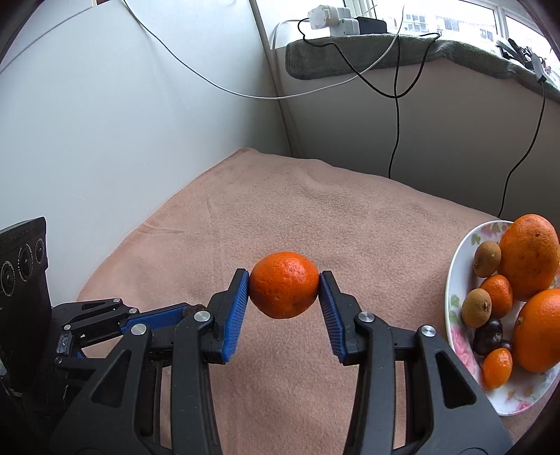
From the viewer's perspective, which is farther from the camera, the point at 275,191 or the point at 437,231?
the point at 275,191

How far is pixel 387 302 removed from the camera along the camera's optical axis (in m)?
0.148

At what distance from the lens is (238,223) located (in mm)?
258

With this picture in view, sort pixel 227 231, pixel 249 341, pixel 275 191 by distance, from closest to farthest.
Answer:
pixel 249 341 < pixel 227 231 < pixel 275 191

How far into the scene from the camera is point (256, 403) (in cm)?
11.2

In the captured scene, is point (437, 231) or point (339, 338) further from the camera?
point (437, 231)

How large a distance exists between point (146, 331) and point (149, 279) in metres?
0.196

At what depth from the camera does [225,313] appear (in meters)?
0.080

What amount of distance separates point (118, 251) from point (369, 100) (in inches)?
19.07

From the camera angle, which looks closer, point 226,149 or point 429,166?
point 429,166

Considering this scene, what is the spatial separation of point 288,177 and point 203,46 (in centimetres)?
28.1

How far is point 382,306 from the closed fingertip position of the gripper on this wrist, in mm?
86

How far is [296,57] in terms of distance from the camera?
0.331 m

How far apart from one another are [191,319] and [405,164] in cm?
40.1

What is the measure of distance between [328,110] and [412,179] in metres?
0.211

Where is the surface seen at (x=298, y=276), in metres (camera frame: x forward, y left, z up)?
(0.105, -0.008, -0.028)

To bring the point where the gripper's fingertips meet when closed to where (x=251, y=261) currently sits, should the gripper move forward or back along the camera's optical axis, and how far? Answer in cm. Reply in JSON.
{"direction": "forward", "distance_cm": 8.3}

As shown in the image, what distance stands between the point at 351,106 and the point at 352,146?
0.276ft

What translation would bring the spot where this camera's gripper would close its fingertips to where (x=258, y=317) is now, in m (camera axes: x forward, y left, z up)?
(0.040, 0.021, -0.046)

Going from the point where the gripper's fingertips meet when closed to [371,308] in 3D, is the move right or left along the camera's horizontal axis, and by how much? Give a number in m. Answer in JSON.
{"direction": "right", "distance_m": 0.070}

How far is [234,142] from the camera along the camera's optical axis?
397mm

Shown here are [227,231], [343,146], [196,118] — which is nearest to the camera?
[227,231]

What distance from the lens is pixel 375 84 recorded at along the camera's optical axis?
28.1cm

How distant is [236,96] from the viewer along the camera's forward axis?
36.0 cm

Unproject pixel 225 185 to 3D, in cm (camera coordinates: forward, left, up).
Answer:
(32.7, 8.7, 5.5)

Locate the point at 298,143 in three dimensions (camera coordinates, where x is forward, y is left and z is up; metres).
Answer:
(0.498, -0.040, 0.188)

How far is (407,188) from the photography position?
0.768 ft
